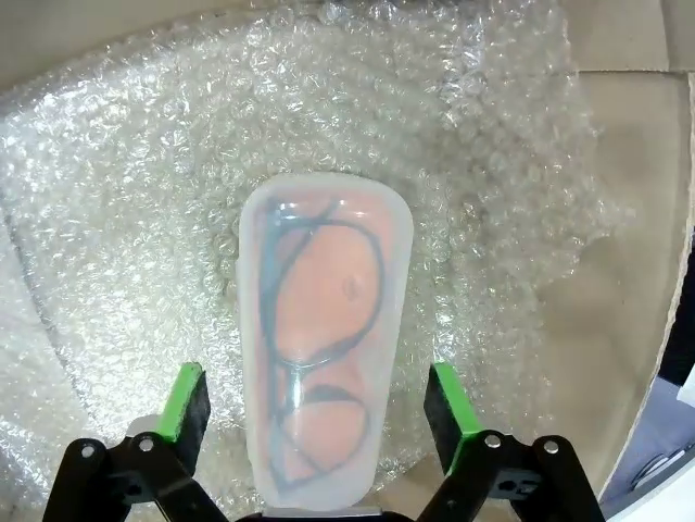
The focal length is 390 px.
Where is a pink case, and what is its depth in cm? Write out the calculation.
Position in the image: (325, 347)
Edge pixels: (241, 332), (395, 352)
Size in the image = √((395 - 241)² + (352 - 332)²) = 155 px
Physical size ≈ 6.2 cm
Depth = focal length · physical size / size in the image = 390 · 6.2 / 155 = 15.6 cm
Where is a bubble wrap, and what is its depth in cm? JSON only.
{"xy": [489, 162], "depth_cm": 12.5}
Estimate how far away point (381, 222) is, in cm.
13.5
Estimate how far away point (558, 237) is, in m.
0.11
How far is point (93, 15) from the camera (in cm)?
8.6
